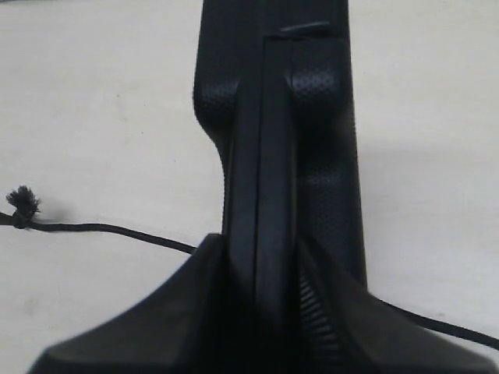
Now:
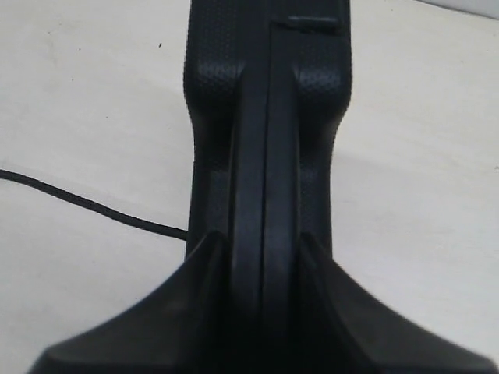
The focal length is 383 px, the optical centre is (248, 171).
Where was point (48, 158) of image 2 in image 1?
[130, 206]
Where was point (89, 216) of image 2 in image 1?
[170, 255]
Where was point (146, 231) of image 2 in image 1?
hidden
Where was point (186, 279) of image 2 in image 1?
on the gripper
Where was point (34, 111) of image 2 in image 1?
[114, 166]
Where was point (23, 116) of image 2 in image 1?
[107, 173]
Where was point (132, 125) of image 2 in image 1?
[195, 163]
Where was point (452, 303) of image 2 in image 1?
out of view
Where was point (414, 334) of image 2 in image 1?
on the gripper
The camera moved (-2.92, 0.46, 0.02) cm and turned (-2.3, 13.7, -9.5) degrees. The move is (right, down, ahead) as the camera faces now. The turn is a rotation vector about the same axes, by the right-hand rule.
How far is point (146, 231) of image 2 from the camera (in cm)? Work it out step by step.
In image 1: hidden, so can't triangulate
Depth by eye ≈ 32.3 cm
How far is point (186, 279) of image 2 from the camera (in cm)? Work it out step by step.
In image 1: it moves with the camera, so can't triangulate
Depth by eye ≈ 8.6 cm
